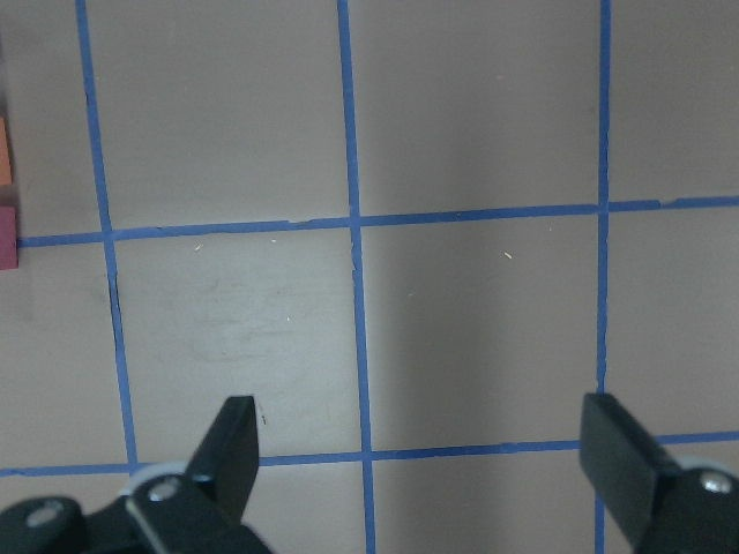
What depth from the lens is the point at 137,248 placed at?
0.521 metres

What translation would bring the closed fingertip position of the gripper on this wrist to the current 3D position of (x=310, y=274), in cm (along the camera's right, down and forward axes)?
(-7.8, -4.0, 36.6)

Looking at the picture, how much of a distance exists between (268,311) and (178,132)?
0.620 feet

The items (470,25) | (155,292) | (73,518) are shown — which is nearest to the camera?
(73,518)

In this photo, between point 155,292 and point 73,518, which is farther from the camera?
point 155,292

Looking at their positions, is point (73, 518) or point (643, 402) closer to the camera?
point (73, 518)

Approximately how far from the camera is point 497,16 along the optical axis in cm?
49.4

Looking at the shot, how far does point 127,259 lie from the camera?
52.2 centimetres

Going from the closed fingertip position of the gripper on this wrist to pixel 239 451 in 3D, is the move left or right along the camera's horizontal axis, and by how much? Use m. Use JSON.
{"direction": "left", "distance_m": 0.044}

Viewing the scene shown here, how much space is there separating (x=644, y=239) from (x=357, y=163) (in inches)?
11.31

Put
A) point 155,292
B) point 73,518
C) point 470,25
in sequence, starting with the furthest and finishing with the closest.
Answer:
point 155,292, point 470,25, point 73,518

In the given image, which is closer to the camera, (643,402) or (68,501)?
(68,501)

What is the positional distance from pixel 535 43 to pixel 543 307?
249mm

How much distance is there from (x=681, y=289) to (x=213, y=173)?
46.8cm

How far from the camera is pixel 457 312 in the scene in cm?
53.1

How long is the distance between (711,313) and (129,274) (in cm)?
57.3

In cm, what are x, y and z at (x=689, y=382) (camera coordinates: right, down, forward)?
(31.3, 10.9, 54.3)

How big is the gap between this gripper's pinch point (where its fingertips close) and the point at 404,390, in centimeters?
39.0

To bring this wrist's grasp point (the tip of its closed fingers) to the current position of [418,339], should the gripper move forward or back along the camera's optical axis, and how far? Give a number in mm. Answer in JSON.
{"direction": "forward", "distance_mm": 375}

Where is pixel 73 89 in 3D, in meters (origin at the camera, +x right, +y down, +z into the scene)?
(-0.284, -0.173, 0.501)

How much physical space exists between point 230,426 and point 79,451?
1.718 ft

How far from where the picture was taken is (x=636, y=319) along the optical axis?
0.533 m

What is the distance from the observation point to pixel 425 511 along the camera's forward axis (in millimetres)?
559

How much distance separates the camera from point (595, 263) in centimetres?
52.5

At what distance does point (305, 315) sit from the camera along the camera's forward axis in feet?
1.741

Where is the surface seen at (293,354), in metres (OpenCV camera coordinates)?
(-0.084, 0.079, 0.536)

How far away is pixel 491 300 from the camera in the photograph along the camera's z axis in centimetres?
53.0
